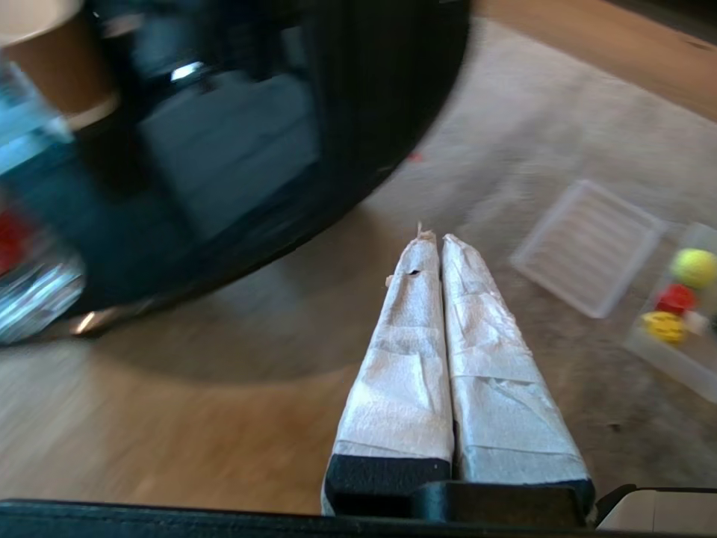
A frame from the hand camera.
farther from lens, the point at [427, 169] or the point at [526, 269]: The point at [427, 169]
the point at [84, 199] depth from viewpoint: 17.1 in
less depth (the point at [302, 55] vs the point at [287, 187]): The point at [287, 187]
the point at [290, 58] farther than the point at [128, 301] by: 6.2 in
